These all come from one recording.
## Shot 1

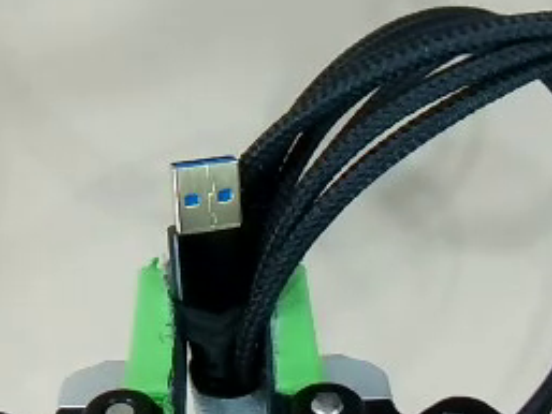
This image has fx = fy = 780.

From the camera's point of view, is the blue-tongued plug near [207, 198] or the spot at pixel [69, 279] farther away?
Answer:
The spot at pixel [69, 279]
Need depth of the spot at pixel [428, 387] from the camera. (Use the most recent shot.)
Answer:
301 mm
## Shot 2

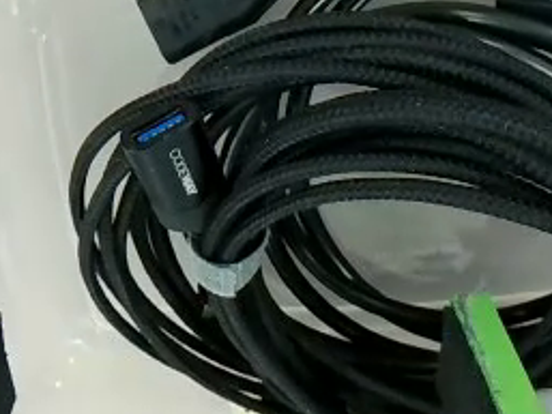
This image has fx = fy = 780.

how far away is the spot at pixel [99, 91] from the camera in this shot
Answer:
248 mm
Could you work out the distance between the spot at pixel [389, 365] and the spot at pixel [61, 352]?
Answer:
130 mm
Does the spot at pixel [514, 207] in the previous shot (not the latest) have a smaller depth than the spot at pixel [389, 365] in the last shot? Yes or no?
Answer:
No
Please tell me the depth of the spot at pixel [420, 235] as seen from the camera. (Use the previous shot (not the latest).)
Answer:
274 mm
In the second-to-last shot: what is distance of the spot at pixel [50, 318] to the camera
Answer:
285 mm
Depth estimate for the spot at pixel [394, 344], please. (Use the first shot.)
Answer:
292 mm
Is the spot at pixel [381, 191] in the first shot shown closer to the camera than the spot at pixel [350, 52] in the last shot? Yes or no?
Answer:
No
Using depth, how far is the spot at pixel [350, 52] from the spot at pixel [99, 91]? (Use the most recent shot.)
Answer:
112 mm
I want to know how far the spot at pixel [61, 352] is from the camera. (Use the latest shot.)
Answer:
285 mm
